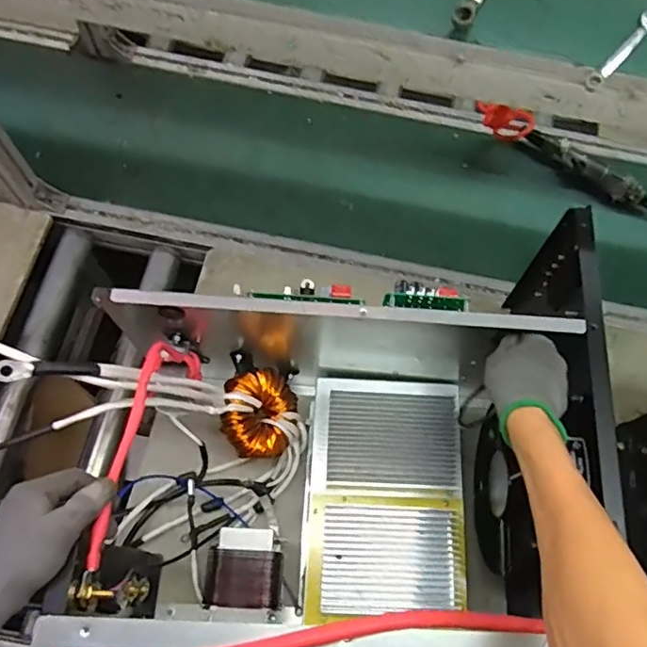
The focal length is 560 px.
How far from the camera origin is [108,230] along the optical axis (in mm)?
951

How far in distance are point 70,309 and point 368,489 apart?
56.2 cm

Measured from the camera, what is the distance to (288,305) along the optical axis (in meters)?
0.568

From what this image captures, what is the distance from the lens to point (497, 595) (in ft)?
2.310

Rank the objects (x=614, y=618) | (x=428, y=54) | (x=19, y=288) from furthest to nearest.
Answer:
(x=19, y=288)
(x=428, y=54)
(x=614, y=618)

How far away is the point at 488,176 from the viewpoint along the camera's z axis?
99.3 cm

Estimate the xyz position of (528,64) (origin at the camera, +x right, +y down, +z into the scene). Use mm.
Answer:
(201, -248, 555)

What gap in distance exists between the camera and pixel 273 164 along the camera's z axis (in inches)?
38.87

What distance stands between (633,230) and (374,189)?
44.5 centimetres

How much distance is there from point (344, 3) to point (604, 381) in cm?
46.7

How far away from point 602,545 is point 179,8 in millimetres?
634

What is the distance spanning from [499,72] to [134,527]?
689 mm

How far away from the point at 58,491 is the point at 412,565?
1.330ft

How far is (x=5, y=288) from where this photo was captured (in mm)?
891

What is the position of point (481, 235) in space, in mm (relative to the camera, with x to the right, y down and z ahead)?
(275, -148, 963)

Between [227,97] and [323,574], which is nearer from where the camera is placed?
[323,574]

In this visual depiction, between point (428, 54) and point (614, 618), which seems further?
point (428, 54)

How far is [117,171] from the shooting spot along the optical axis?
100.0 cm

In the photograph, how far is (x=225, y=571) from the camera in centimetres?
61.2

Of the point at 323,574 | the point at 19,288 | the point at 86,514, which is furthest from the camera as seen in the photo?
the point at 19,288

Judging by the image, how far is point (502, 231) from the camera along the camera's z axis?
962mm

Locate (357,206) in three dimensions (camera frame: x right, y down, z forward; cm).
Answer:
(6.1, -19.5, 97.1)

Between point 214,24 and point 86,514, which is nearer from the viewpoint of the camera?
point 86,514
